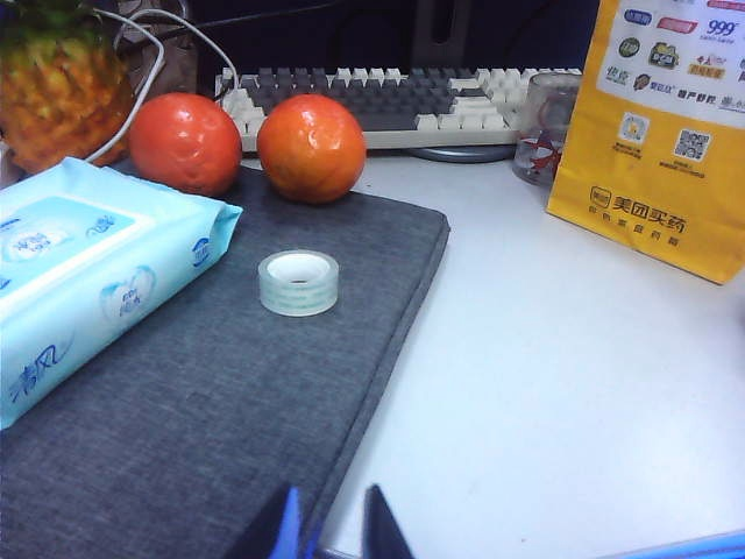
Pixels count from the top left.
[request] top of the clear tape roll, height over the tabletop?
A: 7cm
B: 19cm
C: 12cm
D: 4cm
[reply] D
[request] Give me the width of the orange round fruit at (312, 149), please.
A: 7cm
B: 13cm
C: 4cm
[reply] A
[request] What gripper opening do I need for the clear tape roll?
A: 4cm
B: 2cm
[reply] A
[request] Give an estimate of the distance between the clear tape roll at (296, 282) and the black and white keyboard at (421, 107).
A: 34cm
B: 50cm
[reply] A
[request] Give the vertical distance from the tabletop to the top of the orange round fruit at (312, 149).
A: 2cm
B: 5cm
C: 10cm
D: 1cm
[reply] C
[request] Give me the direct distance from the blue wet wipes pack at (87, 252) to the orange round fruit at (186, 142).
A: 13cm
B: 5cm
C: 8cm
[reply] A
